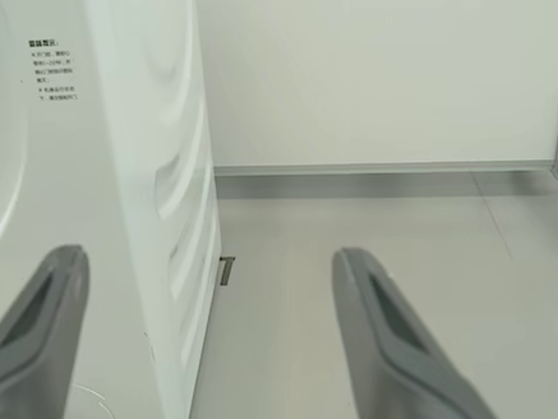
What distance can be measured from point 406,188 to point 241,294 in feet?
1.394

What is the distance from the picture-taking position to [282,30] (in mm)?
1019

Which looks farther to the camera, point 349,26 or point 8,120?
point 349,26

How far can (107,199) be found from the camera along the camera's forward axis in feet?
1.553

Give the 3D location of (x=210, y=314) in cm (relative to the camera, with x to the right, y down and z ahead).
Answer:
(-9.5, 14.4, 84.4)

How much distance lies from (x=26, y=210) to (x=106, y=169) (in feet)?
0.260

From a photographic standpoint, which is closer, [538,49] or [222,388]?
[222,388]

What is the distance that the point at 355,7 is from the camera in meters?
1.007

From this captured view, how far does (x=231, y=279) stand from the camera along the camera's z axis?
94.5 cm

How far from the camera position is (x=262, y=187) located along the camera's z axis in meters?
1.215

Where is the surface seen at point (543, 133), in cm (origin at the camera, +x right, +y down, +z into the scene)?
(41.4, -11.9, 107.2)

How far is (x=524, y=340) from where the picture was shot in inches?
30.76

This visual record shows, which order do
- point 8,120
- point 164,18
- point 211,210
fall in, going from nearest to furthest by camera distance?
1. point 8,120
2. point 164,18
3. point 211,210

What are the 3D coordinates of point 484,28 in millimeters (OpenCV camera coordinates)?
(305, -272, 1020)

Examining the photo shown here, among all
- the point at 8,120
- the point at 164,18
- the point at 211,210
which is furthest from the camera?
the point at 211,210

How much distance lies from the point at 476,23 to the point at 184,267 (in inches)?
24.59

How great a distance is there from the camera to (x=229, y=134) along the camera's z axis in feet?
3.558

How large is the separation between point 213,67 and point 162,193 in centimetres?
49.7

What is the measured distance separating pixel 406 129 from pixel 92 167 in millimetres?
709

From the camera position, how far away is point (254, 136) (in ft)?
3.557

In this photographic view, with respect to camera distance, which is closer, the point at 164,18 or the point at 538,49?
the point at 164,18

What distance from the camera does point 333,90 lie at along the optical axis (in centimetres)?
105.4

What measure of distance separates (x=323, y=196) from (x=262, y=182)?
0.396 ft
